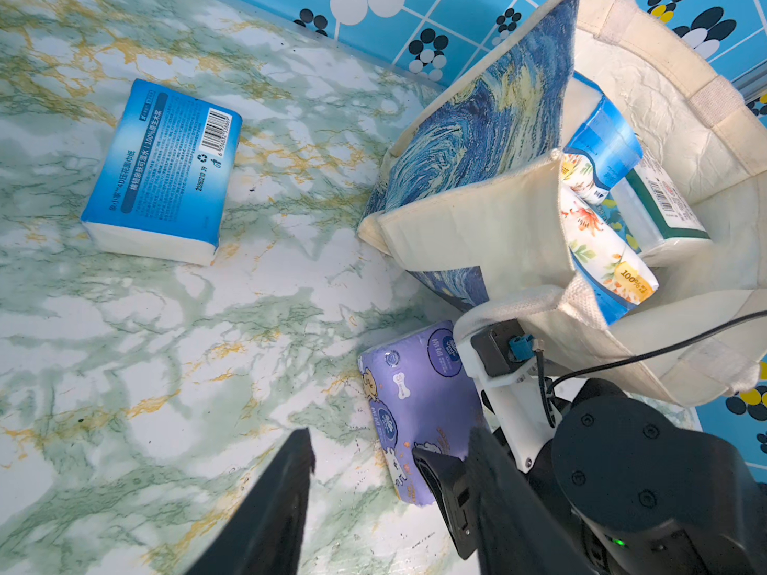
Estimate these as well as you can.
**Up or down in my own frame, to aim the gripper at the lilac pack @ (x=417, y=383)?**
In the end effector's frame, pointing straight at the lilac pack @ (x=417, y=383) requires the gripper to move down.

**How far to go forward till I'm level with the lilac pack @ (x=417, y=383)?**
18.7 cm along the approach axis.

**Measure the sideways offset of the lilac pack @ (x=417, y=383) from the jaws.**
For the lilac pack @ (x=417, y=383): 3.3 cm to the right.

